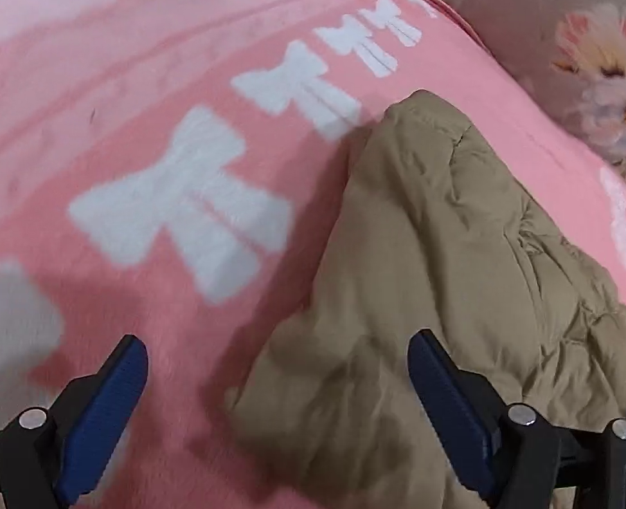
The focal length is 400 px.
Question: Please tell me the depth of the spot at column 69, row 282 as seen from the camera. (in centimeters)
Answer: Roughly 14.3cm.

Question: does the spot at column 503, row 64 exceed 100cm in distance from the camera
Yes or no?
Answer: No

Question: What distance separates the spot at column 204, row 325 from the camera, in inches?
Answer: About 6.6in from the camera.

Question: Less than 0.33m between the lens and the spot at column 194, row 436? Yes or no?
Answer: Yes

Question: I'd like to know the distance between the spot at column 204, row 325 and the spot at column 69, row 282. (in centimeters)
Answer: I get 6.2cm.

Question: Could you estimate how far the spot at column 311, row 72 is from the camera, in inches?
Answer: It's roughly 12.2in from the lens.

